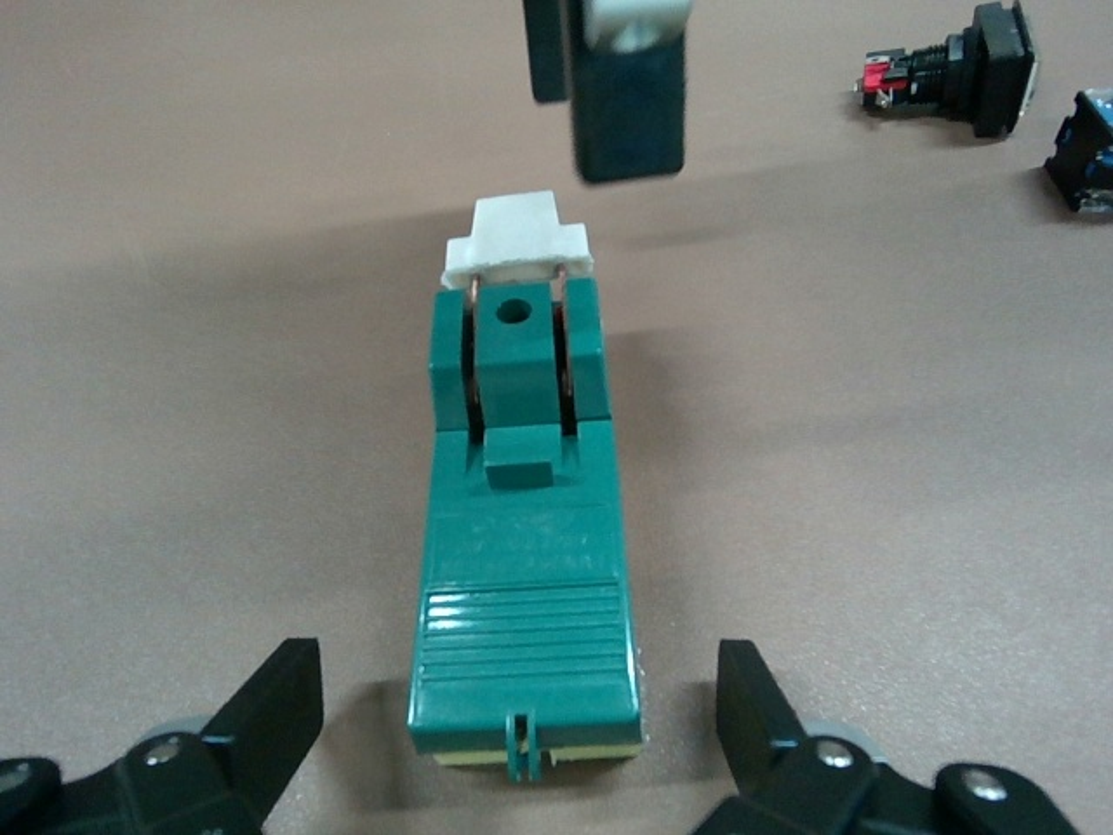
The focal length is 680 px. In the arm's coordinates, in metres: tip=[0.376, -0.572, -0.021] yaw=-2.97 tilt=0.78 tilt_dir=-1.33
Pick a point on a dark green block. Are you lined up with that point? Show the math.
Dark green block: pixel (524, 576)
Spot straight below the gripper: (519, 679)
Gap right in the image ≈ 0.006 m
Gap up in the image ≈ 0.005 m
Image right, in the arm's axes = (cos(yaw), sin(yaw)) = (cos(-2.97), sin(-2.97)) = (-0.985, -0.171)
Image up, in the arm's axes = (-sin(yaw), cos(yaw)) = (0.171, -0.985)
Move = gap right · image right + gap up · image up = 0.006 · (-0.985, -0.171) + 0.005 · (0.171, -0.985) = (-0.005, -0.006) m
New position = tip + move = (0.376, -0.572) + (-0.005, -0.006) = (0.371, -0.578) m
Distance to move = √((-0.005)² + (-0.006)²) = 0.008 m
Lined up (within 0.02 m)? 0.008 < 0.02, so yes
